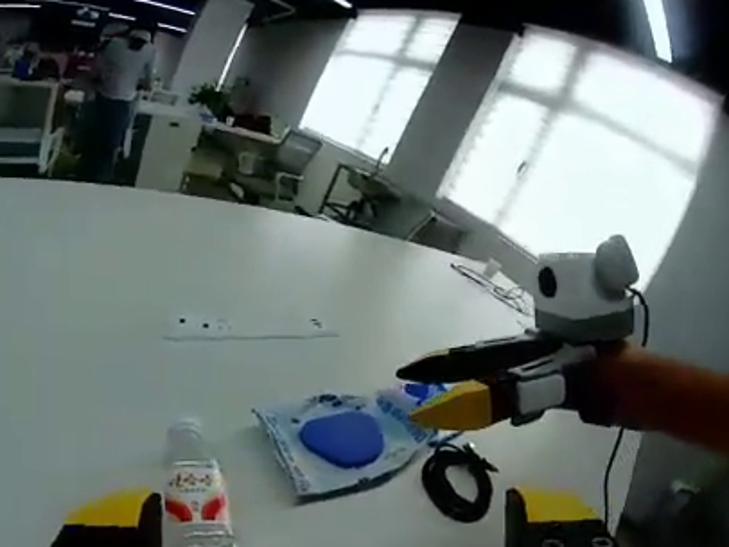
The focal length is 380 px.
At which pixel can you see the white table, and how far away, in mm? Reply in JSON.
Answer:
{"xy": [17, 334], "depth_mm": 287}

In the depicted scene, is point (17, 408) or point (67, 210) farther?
point (67, 210)

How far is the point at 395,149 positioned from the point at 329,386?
3.196 metres

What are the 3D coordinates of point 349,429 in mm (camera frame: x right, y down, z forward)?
(-16, 180, 411)

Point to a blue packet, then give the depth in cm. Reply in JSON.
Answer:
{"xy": [340, 440], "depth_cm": 38.7}

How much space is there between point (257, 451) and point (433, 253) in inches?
53.02

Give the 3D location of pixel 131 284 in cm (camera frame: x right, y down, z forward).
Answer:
(-34.0, 0.6, 48.2)

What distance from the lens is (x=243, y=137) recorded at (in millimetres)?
3432

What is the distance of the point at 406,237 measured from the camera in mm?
1655

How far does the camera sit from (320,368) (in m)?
0.515

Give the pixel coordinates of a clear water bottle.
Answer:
[202,522]

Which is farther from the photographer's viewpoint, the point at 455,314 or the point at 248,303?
the point at 455,314

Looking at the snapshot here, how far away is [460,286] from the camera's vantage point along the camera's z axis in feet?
4.369

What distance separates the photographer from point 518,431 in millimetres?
601

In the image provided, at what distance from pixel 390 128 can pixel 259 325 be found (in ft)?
11.084

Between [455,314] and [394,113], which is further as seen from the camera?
[394,113]

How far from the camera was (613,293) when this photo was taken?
0.743 ft

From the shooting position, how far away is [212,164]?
4377 mm

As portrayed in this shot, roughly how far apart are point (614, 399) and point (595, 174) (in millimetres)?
2522

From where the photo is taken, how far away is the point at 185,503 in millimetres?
200
